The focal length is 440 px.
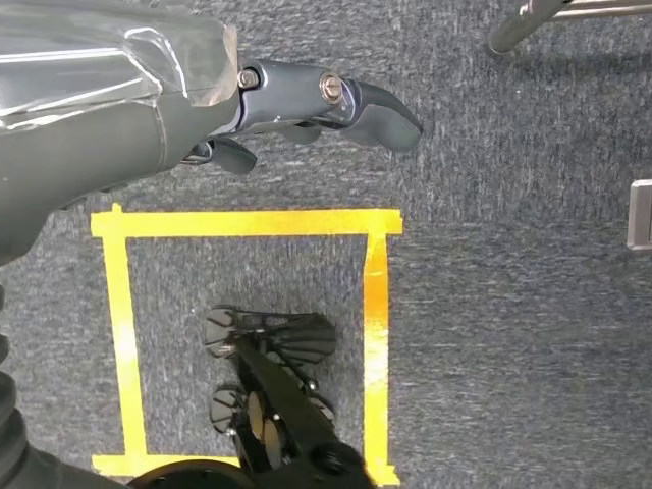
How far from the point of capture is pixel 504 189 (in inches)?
20.80

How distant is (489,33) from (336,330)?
0.393 m

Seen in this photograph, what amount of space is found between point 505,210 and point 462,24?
21.8 cm

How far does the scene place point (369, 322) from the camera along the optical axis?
56.7 centimetres

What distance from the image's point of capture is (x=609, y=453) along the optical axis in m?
0.600

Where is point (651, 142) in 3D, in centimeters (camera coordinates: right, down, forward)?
(37.4, -11.8, 51.2)

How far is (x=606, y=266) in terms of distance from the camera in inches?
21.50

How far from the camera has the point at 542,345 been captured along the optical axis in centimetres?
57.1

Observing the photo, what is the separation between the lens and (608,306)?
55.8 centimetres

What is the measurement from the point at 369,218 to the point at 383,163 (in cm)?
6.8

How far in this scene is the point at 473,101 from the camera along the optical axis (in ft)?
1.660

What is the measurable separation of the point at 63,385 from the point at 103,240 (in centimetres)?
22.1

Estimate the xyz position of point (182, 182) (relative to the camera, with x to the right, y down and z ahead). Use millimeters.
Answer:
(-175, -75, 531)

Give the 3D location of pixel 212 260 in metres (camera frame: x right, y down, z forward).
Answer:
(-0.144, 0.020, 0.552)

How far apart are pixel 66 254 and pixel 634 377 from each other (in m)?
0.750

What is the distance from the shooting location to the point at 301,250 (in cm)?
54.7

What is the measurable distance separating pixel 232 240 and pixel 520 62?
1.289ft

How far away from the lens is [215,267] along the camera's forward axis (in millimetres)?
554
